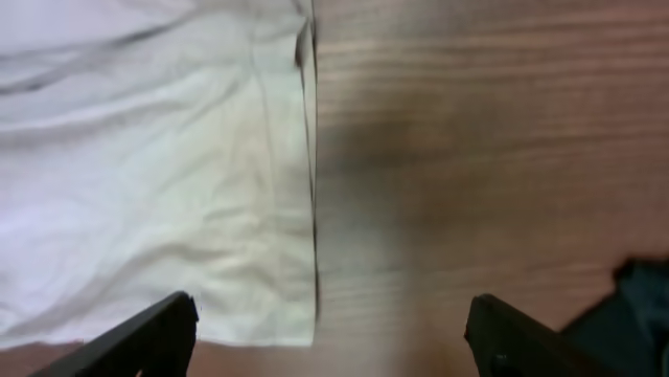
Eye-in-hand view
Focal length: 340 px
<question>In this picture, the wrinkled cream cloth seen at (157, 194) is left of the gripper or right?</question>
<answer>left</answer>
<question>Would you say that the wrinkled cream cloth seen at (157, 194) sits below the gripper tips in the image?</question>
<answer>no</answer>
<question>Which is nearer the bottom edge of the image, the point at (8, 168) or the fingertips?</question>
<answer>the fingertips</answer>
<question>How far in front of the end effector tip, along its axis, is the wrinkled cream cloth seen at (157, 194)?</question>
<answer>approx. 16.6 centimetres</answer>
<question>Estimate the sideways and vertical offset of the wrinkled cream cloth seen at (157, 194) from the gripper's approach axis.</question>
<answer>13.7 centimetres to the left, then 4.4 centimetres down</answer>
